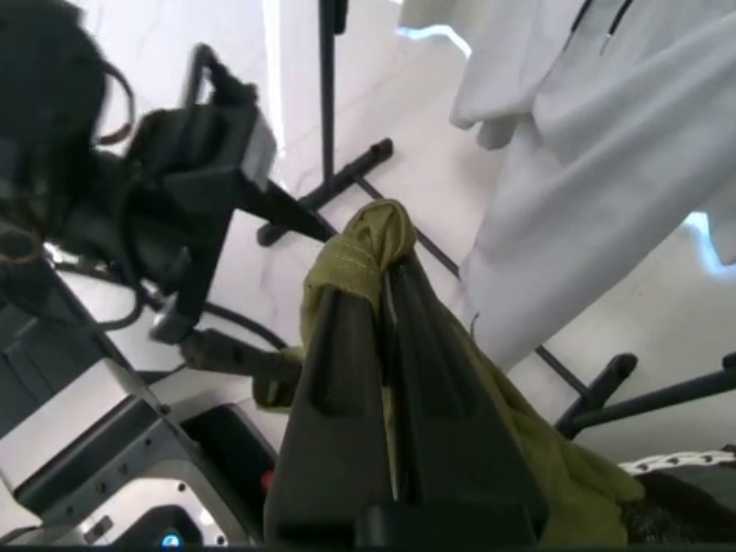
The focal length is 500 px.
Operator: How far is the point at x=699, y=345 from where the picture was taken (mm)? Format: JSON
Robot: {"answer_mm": 1086}
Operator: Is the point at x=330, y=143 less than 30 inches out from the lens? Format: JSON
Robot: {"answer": false}
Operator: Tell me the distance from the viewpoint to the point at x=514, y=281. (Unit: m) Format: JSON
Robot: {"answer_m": 0.628}
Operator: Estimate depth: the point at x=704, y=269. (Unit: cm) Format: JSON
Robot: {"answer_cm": 115.7}
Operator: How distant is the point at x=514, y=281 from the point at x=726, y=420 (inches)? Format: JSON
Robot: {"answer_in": 28.5}
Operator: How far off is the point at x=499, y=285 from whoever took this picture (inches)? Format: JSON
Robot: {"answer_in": 26.5}
